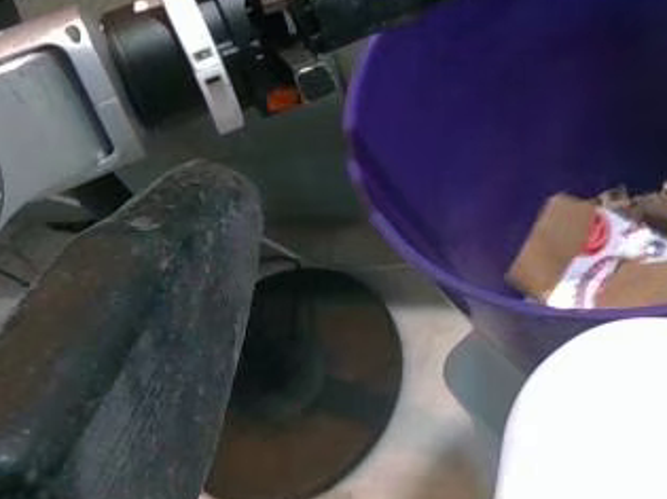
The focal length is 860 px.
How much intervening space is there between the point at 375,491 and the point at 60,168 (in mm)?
714

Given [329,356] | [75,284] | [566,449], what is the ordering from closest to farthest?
1. [75,284]
2. [566,449]
3. [329,356]

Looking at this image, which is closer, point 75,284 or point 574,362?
point 75,284

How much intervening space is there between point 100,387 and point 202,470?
0.026 metres

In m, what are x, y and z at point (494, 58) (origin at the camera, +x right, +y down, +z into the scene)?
(0.100, -0.119, 0.524)

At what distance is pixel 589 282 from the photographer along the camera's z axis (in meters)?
0.572

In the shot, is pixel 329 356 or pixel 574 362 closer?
pixel 574 362

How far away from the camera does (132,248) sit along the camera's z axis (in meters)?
0.078

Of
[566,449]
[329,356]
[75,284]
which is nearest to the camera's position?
[75,284]

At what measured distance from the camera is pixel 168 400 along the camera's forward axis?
77 mm

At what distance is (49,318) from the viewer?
7.0 centimetres

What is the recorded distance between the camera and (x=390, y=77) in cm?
46.8

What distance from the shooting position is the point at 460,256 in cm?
51.9

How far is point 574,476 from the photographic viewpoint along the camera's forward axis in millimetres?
124

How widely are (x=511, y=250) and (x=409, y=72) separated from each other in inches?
6.56

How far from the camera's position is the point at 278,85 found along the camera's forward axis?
319mm

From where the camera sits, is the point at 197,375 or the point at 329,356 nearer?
the point at 197,375

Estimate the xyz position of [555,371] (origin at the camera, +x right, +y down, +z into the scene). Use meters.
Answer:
(0.035, 0.019, 0.135)

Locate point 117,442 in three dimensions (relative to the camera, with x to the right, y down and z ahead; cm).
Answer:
(-1.5, 1.4, 6.8)

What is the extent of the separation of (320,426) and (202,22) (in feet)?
2.406

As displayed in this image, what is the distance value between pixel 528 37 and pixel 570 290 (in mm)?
175

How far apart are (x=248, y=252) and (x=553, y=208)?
0.516m

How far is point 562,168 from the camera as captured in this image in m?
0.598
